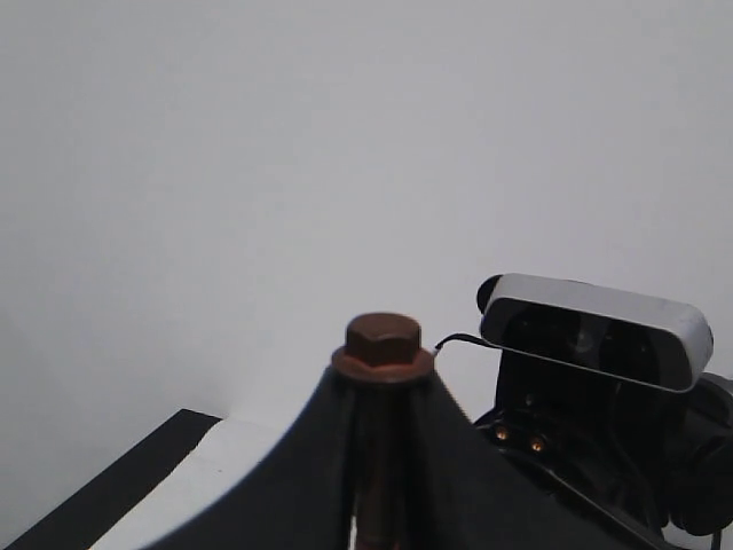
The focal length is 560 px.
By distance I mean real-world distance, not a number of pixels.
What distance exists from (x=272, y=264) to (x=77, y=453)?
0.483 m

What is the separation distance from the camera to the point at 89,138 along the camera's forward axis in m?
0.724

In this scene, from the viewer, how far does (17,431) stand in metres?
0.915

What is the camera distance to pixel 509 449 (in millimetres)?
189

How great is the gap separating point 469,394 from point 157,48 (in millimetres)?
554

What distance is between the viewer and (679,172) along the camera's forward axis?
0.558 metres

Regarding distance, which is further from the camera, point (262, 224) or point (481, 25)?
point (262, 224)

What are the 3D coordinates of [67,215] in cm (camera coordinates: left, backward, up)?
(40.5, -76.8, 4.6)

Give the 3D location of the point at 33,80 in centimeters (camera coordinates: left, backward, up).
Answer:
(42.0, -71.9, 21.4)

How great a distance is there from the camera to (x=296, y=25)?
2.013 feet

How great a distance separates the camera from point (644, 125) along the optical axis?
0.554 m

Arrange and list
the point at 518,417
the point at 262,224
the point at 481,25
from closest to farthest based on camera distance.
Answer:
1. the point at 518,417
2. the point at 481,25
3. the point at 262,224

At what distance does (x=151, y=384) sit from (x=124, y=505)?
0.689 ft

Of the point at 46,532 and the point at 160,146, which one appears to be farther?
the point at 160,146

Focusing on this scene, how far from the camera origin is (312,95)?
0.632 m

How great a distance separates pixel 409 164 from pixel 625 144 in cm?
21.8

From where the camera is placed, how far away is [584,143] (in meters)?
0.573

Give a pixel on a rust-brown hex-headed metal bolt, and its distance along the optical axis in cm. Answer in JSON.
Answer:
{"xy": [380, 342], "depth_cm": 10.4}
